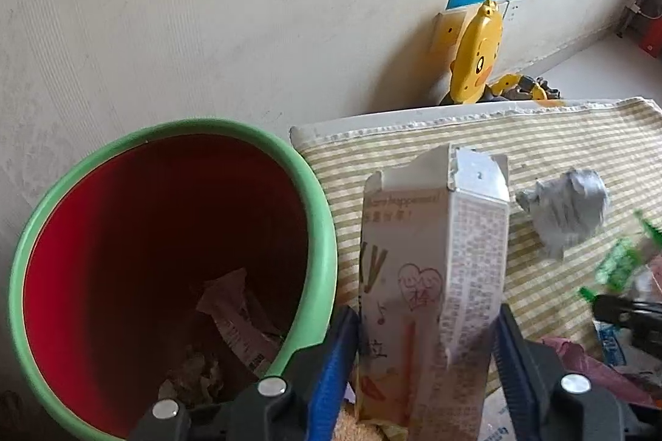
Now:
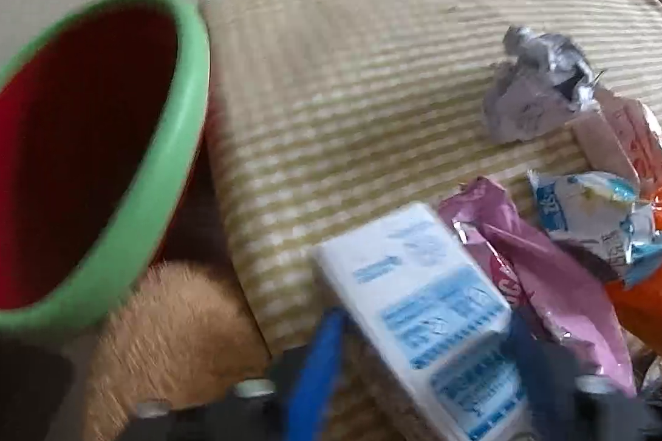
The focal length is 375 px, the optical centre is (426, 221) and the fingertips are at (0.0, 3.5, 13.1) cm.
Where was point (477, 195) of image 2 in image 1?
[559, 352]
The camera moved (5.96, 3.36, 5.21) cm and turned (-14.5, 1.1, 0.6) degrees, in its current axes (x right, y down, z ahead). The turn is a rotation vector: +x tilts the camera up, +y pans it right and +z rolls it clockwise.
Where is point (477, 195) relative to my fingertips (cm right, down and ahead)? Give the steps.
Match in image 1: (559, 352)
Lens distortion: too large to triangulate
Depth ≈ 16.5 cm
Right of the camera = (x - centre x) × depth / focal length = (477 - 426) × 16.5 / 375 = 2.2 cm
Down from the camera = (y - centre y) × depth / focal length = (195 - 221) × 16.5 / 375 = -1.1 cm
Offset = (right, down, depth) - fingertips = (2.2, -1.1, 16.5) - (0.0, 3.5, 13.1) = (2.2, -4.6, 3.4) cm
Is that point where the fingertips would close? no
